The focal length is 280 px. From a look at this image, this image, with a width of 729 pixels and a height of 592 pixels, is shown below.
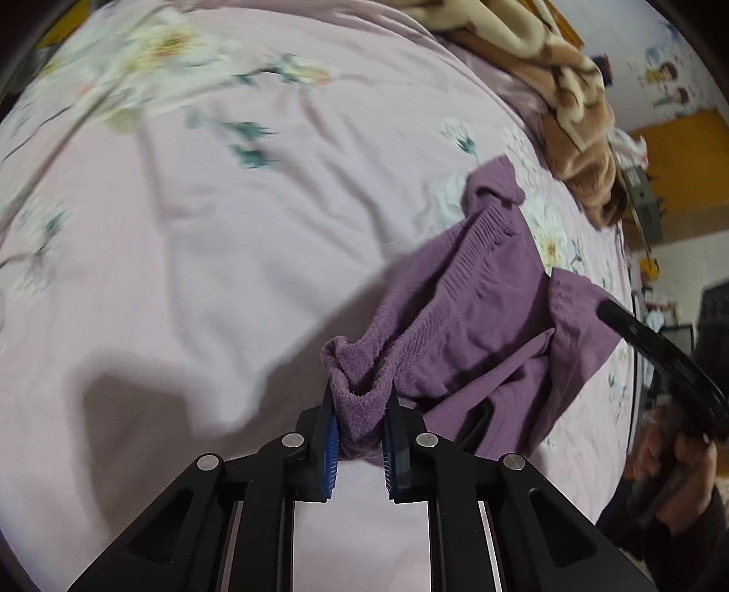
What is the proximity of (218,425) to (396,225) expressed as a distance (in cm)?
19.8

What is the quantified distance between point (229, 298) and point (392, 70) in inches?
13.57

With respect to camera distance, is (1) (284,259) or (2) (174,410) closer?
(2) (174,410)

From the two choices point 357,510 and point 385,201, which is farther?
point 385,201

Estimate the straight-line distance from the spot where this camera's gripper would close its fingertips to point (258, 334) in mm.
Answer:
76

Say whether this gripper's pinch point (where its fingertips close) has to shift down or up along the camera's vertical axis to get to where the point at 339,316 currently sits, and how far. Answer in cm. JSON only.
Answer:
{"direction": "up", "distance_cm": 3.2}

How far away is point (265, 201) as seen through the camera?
7.00 inches

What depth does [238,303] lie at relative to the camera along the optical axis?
161mm

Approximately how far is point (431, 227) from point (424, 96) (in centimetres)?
21.2

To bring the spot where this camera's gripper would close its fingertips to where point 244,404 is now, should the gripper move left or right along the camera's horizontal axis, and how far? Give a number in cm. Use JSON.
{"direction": "left", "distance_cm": 7.2}

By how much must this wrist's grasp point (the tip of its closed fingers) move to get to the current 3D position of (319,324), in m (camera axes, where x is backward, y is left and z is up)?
(-0.054, 0.029, 0.027)

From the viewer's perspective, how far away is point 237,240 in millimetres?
165

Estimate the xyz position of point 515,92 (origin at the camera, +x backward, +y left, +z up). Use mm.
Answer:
(-358, -288, 421)

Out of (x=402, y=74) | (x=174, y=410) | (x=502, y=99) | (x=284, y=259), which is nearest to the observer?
(x=174, y=410)

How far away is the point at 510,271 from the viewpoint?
0.264 m

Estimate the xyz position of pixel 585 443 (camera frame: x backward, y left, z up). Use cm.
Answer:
(-34.3, -38.9, -23.0)

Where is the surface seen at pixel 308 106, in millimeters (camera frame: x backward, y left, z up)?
(-203, 51, 188)

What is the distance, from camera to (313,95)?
20.7 cm

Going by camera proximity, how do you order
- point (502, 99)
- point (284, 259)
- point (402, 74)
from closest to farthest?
point (284, 259) < point (402, 74) < point (502, 99)

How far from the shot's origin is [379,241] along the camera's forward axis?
0.217 metres

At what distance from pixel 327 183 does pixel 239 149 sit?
2.97 inches

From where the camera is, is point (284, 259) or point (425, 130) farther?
point (425, 130)

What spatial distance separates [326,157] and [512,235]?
22.8 cm

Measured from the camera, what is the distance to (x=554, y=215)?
421 millimetres

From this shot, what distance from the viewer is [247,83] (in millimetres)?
171

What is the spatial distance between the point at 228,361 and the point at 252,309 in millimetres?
35

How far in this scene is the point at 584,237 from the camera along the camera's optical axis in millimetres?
511
